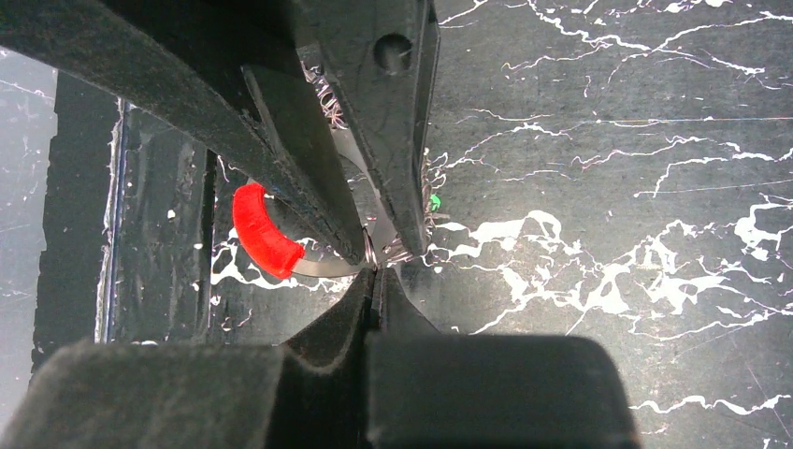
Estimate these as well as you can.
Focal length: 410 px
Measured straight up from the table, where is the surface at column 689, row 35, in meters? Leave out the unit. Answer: 0.000
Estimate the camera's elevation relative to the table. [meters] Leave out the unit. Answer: 0.242
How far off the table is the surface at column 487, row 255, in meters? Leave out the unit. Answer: 0.000
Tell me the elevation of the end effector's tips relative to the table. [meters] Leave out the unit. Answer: 0.094
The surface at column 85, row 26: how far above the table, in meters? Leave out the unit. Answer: 0.190
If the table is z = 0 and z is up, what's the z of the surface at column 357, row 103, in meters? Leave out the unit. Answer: 0.158
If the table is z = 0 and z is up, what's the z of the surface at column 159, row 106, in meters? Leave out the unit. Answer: 0.169
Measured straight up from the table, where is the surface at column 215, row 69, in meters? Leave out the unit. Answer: 0.173
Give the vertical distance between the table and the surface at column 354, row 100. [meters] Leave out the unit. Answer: 0.159
